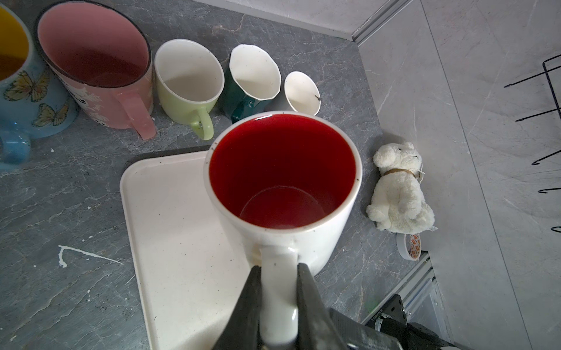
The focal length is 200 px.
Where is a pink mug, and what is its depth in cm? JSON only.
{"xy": [94, 47], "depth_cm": 22.5}
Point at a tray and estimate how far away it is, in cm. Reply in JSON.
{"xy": [191, 275], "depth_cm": 29.4}
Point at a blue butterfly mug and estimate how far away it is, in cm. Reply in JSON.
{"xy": [51, 107], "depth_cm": 21.1}
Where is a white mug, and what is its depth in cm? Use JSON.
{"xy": [297, 97], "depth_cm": 35.8}
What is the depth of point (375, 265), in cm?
50.3
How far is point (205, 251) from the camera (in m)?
0.309
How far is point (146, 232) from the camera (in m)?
0.275
